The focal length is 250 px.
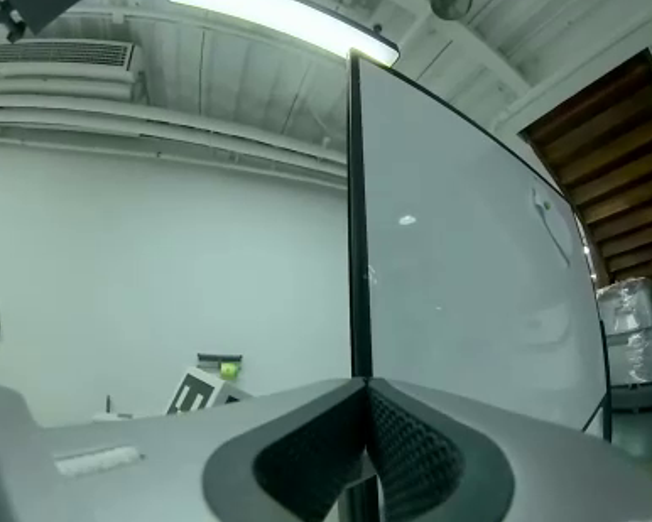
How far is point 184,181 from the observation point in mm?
2012

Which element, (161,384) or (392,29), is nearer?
(392,29)

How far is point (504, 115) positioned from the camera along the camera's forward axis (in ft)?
4.747

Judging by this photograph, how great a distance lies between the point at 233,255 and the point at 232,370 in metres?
0.845

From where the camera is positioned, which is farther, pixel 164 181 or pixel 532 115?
pixel 164 181

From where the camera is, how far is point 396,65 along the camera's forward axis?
1455 millimetres

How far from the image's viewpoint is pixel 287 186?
7.667ft

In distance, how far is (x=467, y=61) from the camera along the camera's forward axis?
52.06 inches

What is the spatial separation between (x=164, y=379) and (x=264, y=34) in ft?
7.095

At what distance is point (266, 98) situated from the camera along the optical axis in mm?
1800

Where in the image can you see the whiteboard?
[477,281]

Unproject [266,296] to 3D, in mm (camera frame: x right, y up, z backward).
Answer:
(-460, -270, -1948)

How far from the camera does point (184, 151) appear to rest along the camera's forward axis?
2.057 meters

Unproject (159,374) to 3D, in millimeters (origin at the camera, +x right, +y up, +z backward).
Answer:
(-1131, -748, -1527)

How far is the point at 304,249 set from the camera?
2.186 meters

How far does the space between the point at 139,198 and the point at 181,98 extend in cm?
85.7

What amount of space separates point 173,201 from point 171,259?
48.3 centimetres
